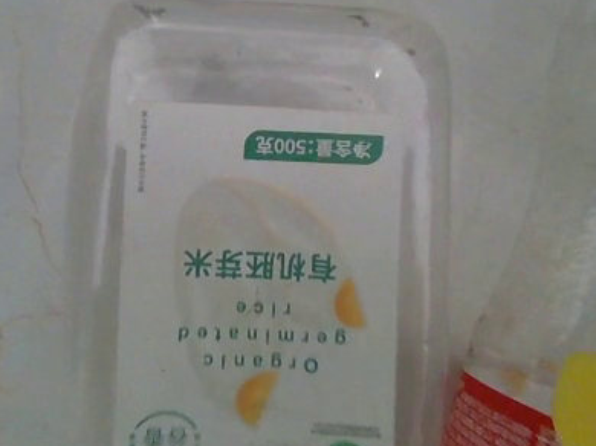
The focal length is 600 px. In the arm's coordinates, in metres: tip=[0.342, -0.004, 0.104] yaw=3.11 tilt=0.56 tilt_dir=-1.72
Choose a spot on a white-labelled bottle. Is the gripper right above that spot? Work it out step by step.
White-labelled bottle: at (268, 284)
Where the gripper would land: (244, 341)
Error right in the picture ≈ 0.006 m
Error up in the picture ≈ 0.012 m
Picture right, in the arm's axes = (cos(yaw), sin(yaw)) = (cos(3.11), sin(3.11)) = (-1.000, 0.032)
Picture up, in the arm's axes = (-sin(yaw), cos(yaw)) = (-0.032, -1.000)
Move = error right × picture right + error up × picture up = 0.006 × (-1.000, 0.032) + 0.012 × (-0.032, -1.000) = (-0.006, -0.012) m
Target = tip + move = (0.342, -0.004) + (-0.006, -0.012) = (0.336, -0.016) m
Distance to move = √((-0.006)² + (-0.012)²) = 0.013 m
Lined up (within 0.02 m)? 0.013 < 0.02, so yes
